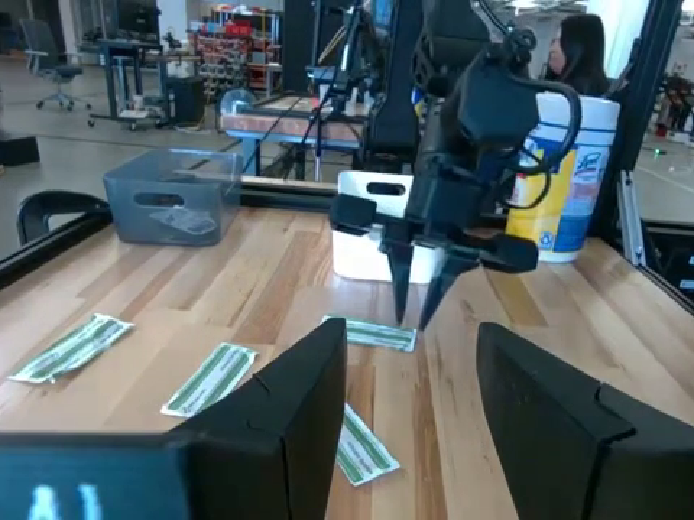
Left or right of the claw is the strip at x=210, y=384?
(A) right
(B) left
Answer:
(B)
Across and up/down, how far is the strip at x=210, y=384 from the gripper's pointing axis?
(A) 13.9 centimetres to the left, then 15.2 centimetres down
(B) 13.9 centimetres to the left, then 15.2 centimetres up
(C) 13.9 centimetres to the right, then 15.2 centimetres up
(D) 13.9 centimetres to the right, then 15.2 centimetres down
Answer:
(A)
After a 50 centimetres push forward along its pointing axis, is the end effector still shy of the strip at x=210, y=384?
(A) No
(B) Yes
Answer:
(A)
